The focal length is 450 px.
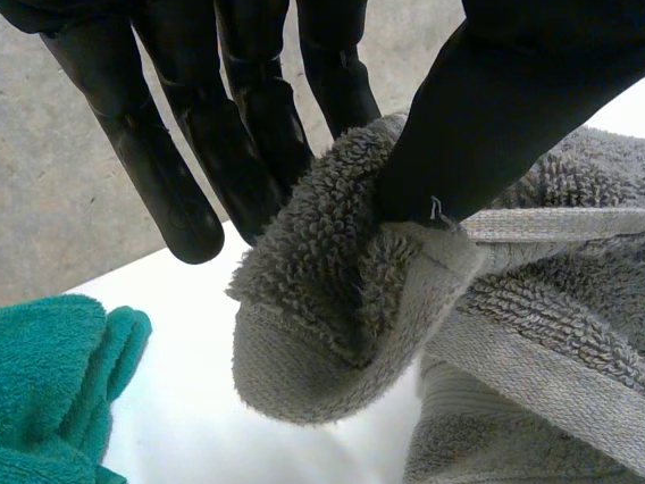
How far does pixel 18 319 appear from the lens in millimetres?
255

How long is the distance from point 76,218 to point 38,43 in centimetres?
21.2

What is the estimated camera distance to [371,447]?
0.24 metres

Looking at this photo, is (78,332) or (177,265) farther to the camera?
(177,265)

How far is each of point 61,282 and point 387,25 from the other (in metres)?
0.63

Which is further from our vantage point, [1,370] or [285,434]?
[285,434]

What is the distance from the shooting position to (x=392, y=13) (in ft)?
2.41

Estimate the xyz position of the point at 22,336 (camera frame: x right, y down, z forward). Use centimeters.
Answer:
(-16.7, 5.3, 24.2)

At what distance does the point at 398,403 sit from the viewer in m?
0.26

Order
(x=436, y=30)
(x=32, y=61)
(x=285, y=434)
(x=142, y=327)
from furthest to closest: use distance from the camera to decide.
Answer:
1. (x=436, y=30)
2. (x=32, y=61)
3. (x=142, y=327)
4. (x=285, y=434)

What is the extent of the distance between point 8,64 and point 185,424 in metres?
0.48

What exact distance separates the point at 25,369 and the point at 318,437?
0.16 m

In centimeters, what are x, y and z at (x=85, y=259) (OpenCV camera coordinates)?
(-32.3, 2.4, 59.9)

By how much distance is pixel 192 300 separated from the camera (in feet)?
1.48

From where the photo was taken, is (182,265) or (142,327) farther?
(182,265)

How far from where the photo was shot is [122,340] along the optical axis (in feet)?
1.14

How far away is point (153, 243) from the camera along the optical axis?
0.64 m

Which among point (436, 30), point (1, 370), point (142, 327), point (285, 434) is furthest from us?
point (436, 30)

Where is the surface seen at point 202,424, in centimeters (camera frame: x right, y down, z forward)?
(-7.8, 11.8, 28.3)

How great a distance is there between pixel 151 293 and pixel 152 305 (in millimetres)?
34

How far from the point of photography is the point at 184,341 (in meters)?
0.38

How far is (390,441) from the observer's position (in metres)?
0.24

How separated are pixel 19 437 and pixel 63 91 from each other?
1.515ft
